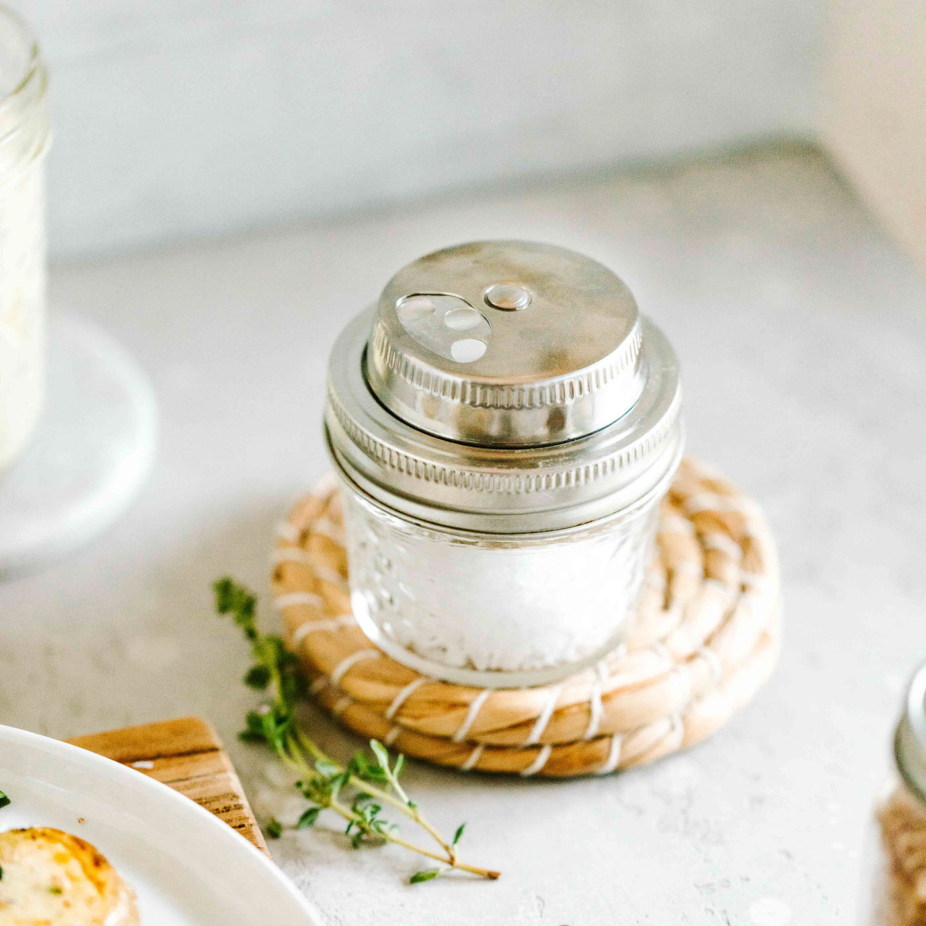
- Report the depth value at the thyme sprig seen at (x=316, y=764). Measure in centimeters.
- 34.7 cm
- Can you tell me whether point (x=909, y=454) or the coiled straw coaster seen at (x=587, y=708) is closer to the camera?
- the coiled straw coaster seen at (x=587, y=708)
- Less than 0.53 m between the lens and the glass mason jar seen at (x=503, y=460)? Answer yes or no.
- yes
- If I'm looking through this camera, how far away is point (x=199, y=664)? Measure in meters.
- 0.393 m
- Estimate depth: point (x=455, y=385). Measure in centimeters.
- 31.8 cm
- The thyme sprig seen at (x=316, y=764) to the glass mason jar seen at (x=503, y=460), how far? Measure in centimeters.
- 7.9 cm
